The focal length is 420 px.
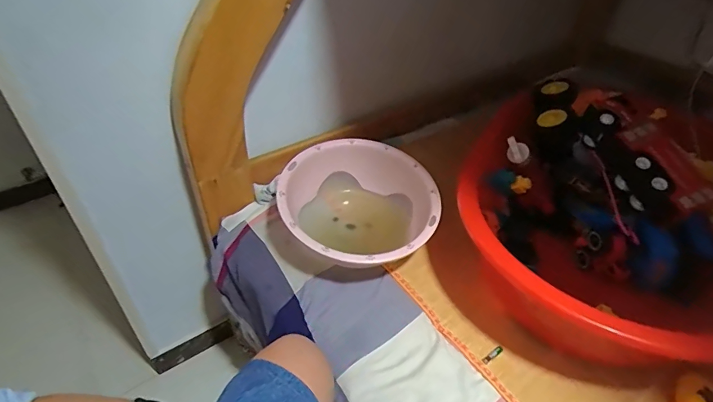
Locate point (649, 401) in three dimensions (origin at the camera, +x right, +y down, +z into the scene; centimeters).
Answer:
(44.1, 30.2, 63.7)

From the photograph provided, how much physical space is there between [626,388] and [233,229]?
76.3 centimetres

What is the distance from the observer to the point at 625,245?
0.781 m

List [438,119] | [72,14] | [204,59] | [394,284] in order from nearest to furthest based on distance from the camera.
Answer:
[72,14] → [204,59] → [394,284] → [438,119]

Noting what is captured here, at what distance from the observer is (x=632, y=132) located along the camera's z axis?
79.6 cm

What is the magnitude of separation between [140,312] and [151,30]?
837 millimetres

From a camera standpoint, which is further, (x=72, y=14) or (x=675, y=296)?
(x=675, y=296)

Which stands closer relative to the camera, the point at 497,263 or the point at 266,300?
the point at 497,263

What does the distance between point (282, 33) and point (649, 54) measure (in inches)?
44.06

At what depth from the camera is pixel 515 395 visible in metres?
0.649

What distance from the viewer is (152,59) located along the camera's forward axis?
785mm

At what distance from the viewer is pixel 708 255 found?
0.696 metres

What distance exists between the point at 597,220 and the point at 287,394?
27.16 inches

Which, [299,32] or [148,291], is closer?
[299,32]

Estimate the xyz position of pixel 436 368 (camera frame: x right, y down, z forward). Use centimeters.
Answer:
(12.8, 26.6, 67.3)

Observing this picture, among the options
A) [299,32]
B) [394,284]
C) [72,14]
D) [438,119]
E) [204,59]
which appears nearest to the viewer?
[72,14]

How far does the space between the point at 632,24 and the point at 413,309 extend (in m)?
1.152

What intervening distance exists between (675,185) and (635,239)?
0.113m

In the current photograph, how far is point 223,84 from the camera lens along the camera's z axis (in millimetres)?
733

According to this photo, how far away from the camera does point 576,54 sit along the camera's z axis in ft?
4.545

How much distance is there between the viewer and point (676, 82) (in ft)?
4.065

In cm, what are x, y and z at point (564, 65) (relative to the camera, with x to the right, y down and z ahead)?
(66.5, -43.3, 136.0)

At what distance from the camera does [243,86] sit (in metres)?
0.769
